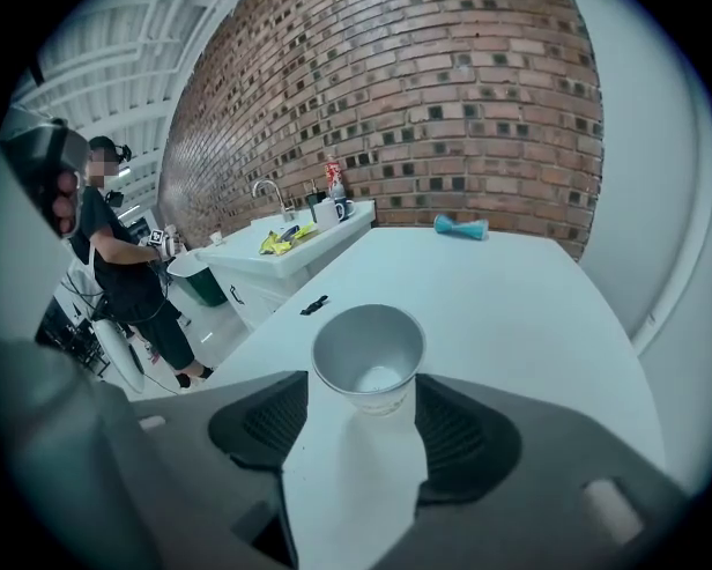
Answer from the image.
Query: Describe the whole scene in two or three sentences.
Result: A gripper with dark textured jaws is positioned around an empty cup on a white table. Behind it are a sink with a faucet, some mugs and a yellow item, set against a brick wall. A person in dark clothes stands on the left, holding a device near a bin.
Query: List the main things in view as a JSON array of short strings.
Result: ["cup", "gripper jaws", "white table", "blue hourglass-shaped object", "small black object", "sink", "faucet", "mugs", "yellow item", "bin", "person", "brick wall"]
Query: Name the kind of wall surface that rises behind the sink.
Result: A brick wall
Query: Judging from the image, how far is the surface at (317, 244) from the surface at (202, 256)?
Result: 769 millimeters
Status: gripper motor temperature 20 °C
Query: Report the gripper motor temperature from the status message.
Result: 20 °C
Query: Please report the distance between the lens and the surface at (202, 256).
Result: 757 millimeters
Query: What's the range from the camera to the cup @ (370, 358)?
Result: 165 millimeters
